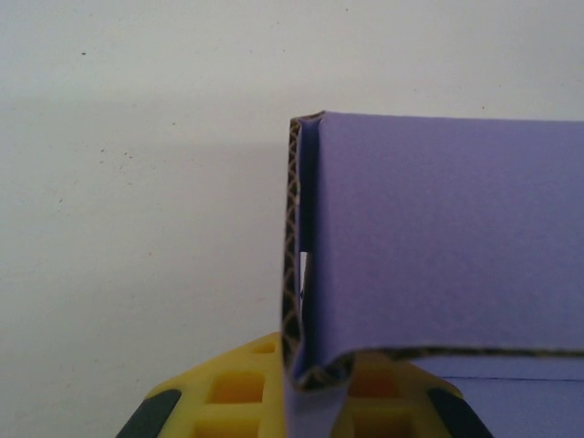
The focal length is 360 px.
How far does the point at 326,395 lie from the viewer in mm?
61

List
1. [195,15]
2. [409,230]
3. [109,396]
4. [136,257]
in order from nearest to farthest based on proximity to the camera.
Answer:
[409,230], [109,396], [136,257], [195,15]

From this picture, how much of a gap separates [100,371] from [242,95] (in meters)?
0.142

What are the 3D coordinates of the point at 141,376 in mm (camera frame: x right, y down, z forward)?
(-50, 53, 120)

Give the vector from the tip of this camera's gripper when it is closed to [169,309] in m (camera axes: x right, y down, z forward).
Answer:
(-0.046, -0.001, 0.039)

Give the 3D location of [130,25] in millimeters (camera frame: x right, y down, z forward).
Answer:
(-89, -109, 199)

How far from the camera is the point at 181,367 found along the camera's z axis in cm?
12.3

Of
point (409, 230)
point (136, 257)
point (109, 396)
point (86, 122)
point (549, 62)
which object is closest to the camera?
point (409, 230)

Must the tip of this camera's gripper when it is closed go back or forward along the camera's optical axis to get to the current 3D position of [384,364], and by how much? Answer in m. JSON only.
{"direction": "back", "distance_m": 0.021}

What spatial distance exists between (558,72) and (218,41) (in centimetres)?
24.3

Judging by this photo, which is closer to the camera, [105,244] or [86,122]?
[105,244]

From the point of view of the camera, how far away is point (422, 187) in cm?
7.2

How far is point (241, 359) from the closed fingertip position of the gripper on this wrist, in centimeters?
2.2

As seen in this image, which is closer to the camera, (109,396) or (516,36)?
(109,396)

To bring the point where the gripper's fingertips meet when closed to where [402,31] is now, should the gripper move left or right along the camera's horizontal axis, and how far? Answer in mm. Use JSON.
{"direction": "right", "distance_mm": 77}

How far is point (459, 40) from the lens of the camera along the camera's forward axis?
0.833ft

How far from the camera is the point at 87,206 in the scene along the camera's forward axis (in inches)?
5.69

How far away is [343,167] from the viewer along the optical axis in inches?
2.96

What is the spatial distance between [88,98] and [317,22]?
0.149 metres

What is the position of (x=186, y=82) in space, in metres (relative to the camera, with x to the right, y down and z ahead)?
(-0.054, -0.071, 0.187)

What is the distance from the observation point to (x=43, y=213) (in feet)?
0.458

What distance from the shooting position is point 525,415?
13.2cm

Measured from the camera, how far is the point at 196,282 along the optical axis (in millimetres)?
138

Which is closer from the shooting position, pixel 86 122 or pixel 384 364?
pixel 384 364

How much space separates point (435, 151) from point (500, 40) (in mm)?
252

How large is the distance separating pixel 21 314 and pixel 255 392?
99 mm

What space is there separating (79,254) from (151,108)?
0.260ft
